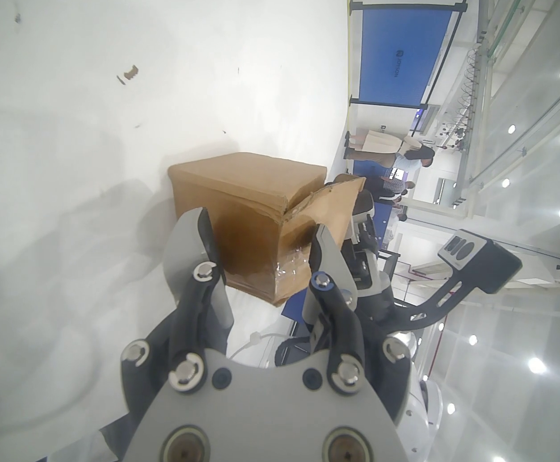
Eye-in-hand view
real distance the small cardboard scrap at (128, 74) to the surface at (339, 112) (centimetres): 52
real distance the surface at (274, 101) to the surface at (147, 191) (centimetres): 17
real distance the surface at (353, 120) to the surface at (245, 220) (centimetres): 445
real distance the surface at (494, 133) to the surface at (72, 216) (centimetres): 695
deeper object, the small cardboard scrap at (128, 74) vs the surface at (494, 133): surface at (494, 133)
camera-to-surface at (339, 112) distance (centimetres): 51
distance camera to the surface at (274, 101) (centimetres): 22
